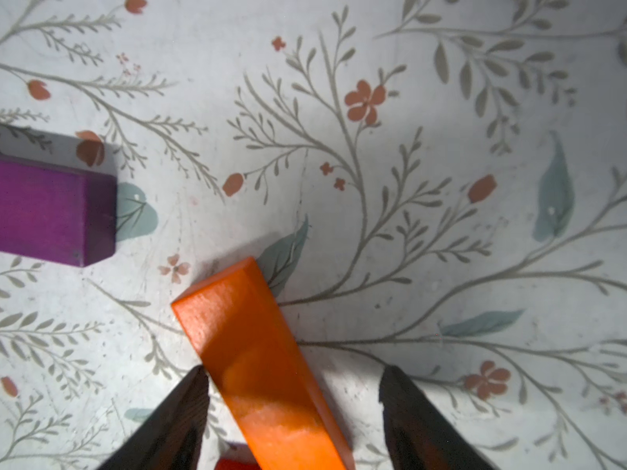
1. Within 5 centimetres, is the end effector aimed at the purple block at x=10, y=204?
No
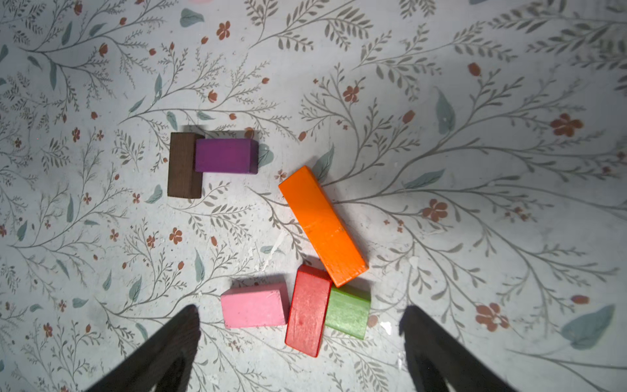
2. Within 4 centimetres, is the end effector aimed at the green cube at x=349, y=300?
No
